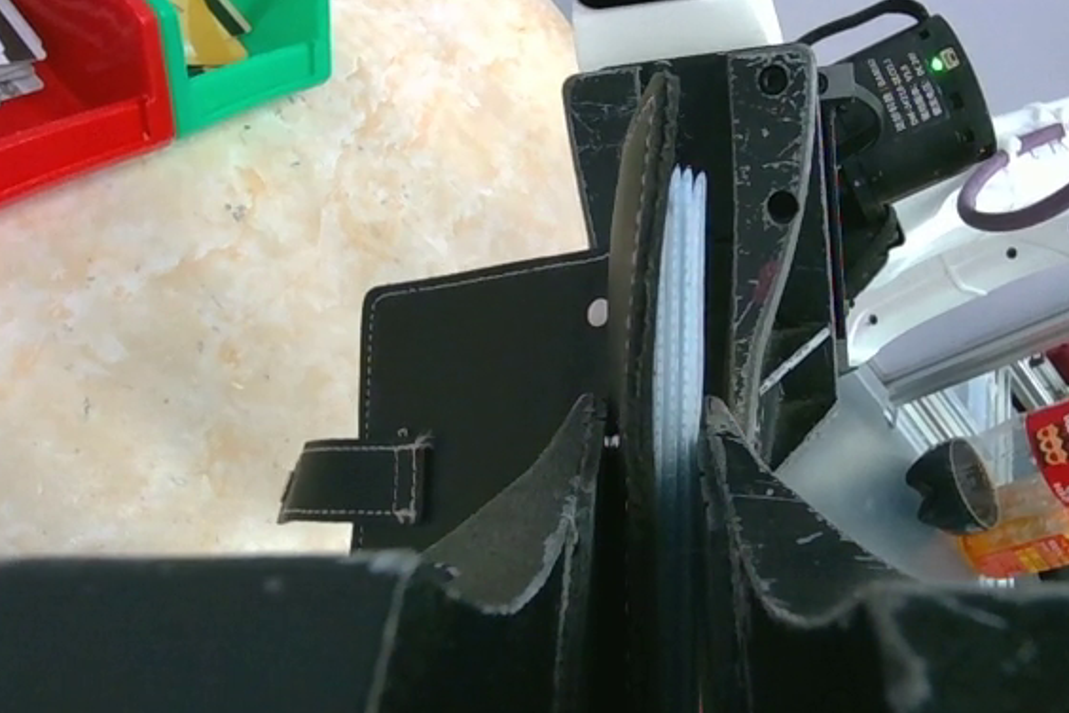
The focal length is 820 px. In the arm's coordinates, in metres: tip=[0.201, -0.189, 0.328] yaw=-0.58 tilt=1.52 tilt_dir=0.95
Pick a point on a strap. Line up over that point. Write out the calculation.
Strap: pixel (357, 482)
Going straight down, the gripper lands at: (135, 684)
Gap right in the picture ~ -0.015 m (measured in the arm's xy plane; from this camera angle, the point appears right of the landing spot)
Gap up in the picture ~ 0.013 m
Picture right, in the arm's axes = (cos(yaw), sin(yaw)) = (cos(-0.58), sin(-0.58)) = (0.836, -0.548)
Picture up, in the arm's axes = (-sin(yaw), cos(yaw)) = (0.548, 0.836)
Move = gap right * picture right + gap up * picture up = -0.015 * (0.836, -0.548) + 0.013 * (0.548, 0.836) = (-0.005, 0.019) m
New position = tip + move = (0.201, -0.189) + (-0.005, 0.019) = (0.196, -0.170) m
Length of the move = sqrt((-0.005)**2 + 0.019**2) = 0.01965 m
Lined up to begin with (within 0.02 m)? 0.01965 < 0.02, so yes
